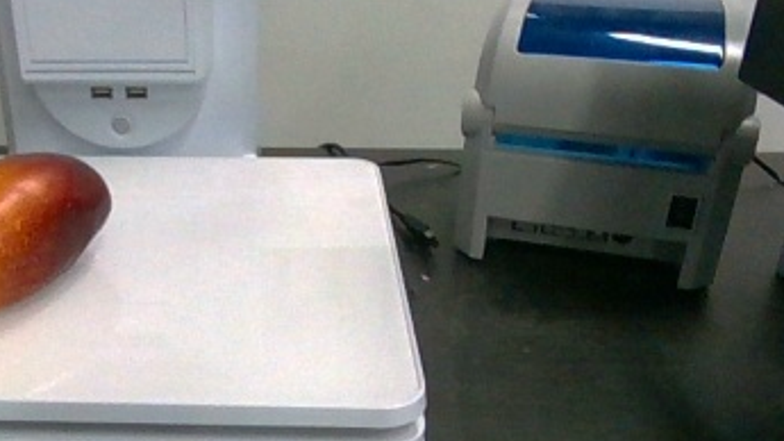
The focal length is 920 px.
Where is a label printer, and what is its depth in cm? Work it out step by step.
Pixel: (610, 119)
Opposite edges: (462, 106), (756, 150)
Size in pixels = sqrt((756 - 462)^2 + (150 - 106)^2) = 297 px
Physical size ≈ 18.5 cm
Depth = focal length * physical size / size in pixels = 920 * 18.5 / 297 = 57.3 cm
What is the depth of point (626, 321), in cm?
58.9
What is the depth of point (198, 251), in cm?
47.3
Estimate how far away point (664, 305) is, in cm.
60.8
